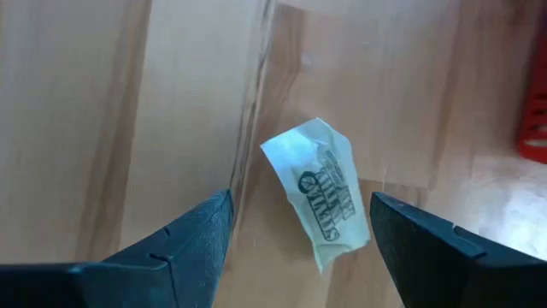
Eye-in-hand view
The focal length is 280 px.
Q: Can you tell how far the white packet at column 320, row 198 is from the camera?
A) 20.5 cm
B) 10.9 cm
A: B
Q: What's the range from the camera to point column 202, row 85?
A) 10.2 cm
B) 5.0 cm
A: A
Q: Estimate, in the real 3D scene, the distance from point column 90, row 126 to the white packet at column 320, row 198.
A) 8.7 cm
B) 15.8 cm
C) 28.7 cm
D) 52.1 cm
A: A
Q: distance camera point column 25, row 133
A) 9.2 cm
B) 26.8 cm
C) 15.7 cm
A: A
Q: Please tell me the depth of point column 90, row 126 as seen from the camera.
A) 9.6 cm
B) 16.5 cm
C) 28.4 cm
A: A
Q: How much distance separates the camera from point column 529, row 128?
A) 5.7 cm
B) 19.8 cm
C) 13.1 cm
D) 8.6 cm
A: C
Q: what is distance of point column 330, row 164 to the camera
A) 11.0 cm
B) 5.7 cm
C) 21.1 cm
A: A
